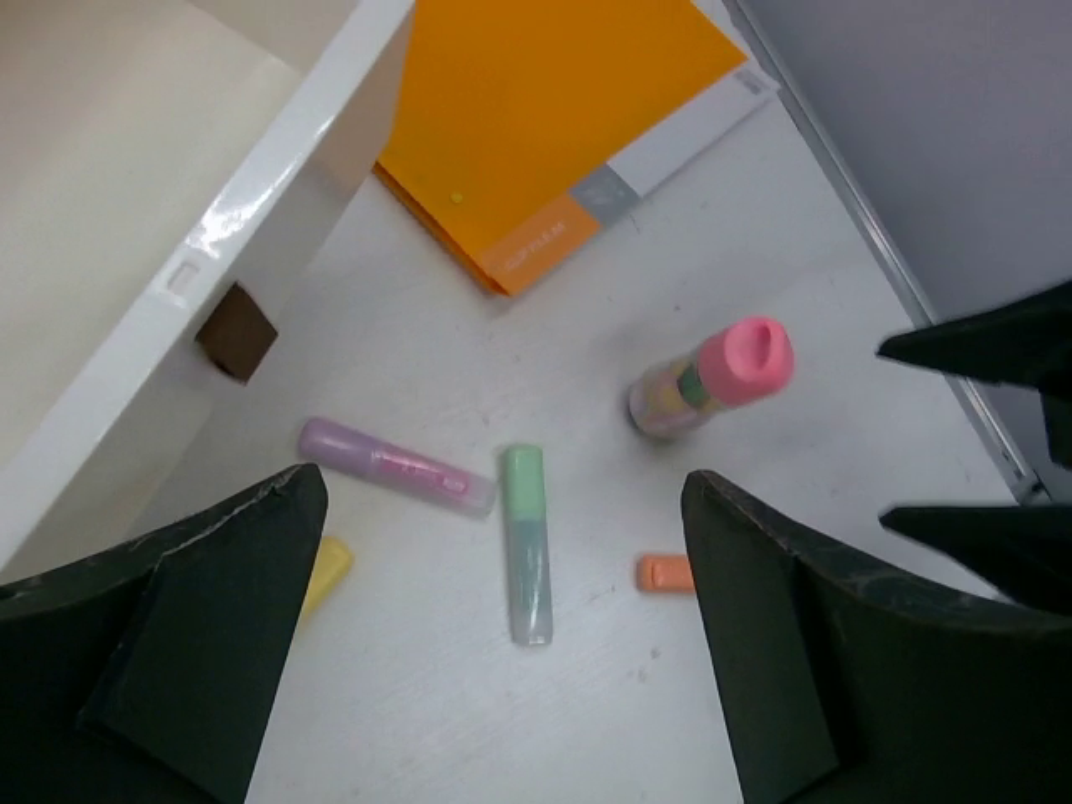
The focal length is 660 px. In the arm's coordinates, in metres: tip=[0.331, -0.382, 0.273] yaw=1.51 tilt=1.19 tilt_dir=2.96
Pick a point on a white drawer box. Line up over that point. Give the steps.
White drawer box: pixel (188, 143)
Spot straight below the gripper: (388, 554)
Error right in the image: about -0.098 m
Error up in the image: about 0.134 m
Image right, in the arm's axes = (cos(yaw), sin(yaw)) = (cos(1.51), sin(1.51)) = (0.061, 0.998)
Image up, in the arm's axes = (-sin(yaw), cos(yaw)) = (-0.998, 0.061)
Move = error right * image right + error up * image up = -0.098 * (0.061, 0.998) + 0.134 * (-0.998, 0.061) = (-0.140, -0.090) m
New position = tip + move = (0.331, -0.382) + (-0.140, -0.090) = (0.191, -0.472) m
Distance to move = sqrt((-0.140)^2 + (-0.090)^2) = 0.166 m
Already lined up (within 0.02 m)? 0.166 >= 0.02, so no
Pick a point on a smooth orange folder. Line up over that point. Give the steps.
Smooth orange folder: pixel (526, 141)
Spot straight below the gripper: (388, 554)
Error right in the image: about 0.072 m
Error up in the image: about 0.276 m
Image right, in the arm's axes = (cos(yaw), sin(yaw)) = (cos(1.51), sin(1.51)) = (0.061, 0.998)
Image up, in the arm's axes = (-sin(yaw), cos(yaw)) = (-0.998, 0.061)
Move = error right * image right + error up * image up = 0.072 * (0.061, 0.998) + 0.276 * (-0.998, 0.061) = (-0.271, 0.089) m
New position = tip + move = (0.331, -0.382) + (-0.271, 0.089) = (0.060, -0.293) m
Distance to move = sqrt((-0.271)^2 + 0.089^2) = 0.285 m
Already lined up (within 0.02 m)? 0.285 >= 0.02, so no
